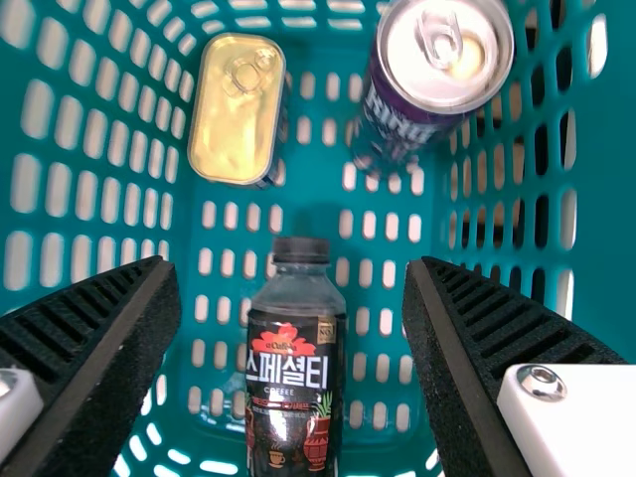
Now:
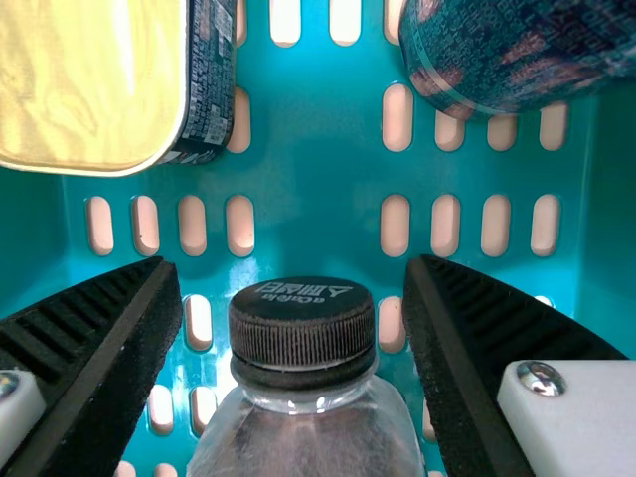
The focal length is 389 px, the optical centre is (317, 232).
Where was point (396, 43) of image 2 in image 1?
[349, 146]
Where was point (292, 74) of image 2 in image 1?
[305, 155]
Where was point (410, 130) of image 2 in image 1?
[355, 183]
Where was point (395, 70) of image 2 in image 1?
[348, 157]
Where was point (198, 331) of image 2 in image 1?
[249, 269]
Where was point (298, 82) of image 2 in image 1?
[307, 159]
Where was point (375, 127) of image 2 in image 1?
[339, 180]
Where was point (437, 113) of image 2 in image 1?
[366, 176]
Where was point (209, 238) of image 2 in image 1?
[260, 224]
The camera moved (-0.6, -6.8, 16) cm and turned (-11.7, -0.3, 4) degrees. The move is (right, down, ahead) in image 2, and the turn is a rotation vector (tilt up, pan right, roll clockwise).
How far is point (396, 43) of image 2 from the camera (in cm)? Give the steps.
Same point in image 1: (349, 146)
Lens distortion: small
Without the rotation = (349, 146) rotated by (11.7, 0.3, -4) degrees = (344, 55)
Parallax in x = 344 − 396 = -52 px
Pixels from centre = 344 − 317 = 27 px
Depth = (focal length × move right − pixels from centre × move ahead) / parallax = (389 × (-0.6) − 27 × 16) / (-52) = (-233.4 − 432) / (-52) = -665.4 / (-52) = 12.8 cm
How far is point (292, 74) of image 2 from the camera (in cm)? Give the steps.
Same point in image 1: (305, 155)
Lens distortion: small
Without the rotation = (305, 155) rotated by (11.7, 0.3, -4) degrees = (298, 69)
Parallax in x = 298 − 292 = 6 px, too small to triangulate
Depth ≈ 13.3 cm
